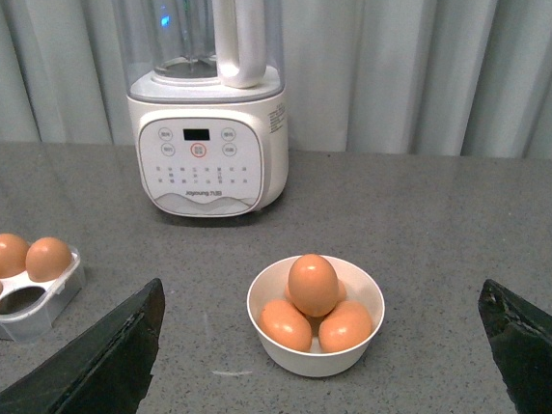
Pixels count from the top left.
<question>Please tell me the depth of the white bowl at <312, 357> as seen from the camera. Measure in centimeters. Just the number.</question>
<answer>29.5</answer>
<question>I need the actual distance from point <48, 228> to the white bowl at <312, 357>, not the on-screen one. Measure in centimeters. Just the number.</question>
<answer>41.9</answer>
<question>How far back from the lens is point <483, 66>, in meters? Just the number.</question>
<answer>0.663</answer>
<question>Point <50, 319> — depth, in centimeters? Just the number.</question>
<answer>37.4</answer>
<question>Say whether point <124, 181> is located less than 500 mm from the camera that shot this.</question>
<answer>Nope.</answer>
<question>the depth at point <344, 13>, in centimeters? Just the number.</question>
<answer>61.7</answer>
